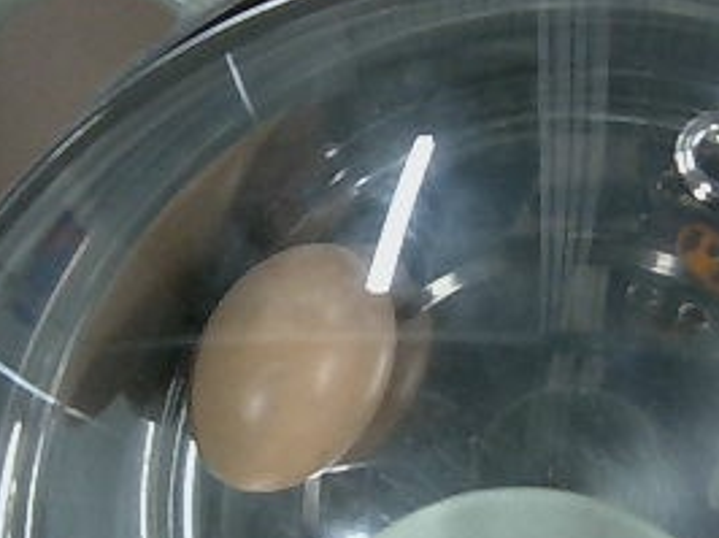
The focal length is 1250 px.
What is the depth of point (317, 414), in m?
0.27
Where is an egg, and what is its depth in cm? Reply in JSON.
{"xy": [295, 350], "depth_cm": 26.9}
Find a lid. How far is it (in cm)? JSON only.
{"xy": [698, 220], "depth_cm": 26.3}
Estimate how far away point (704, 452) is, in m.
0.30
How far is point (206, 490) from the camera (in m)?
0.27
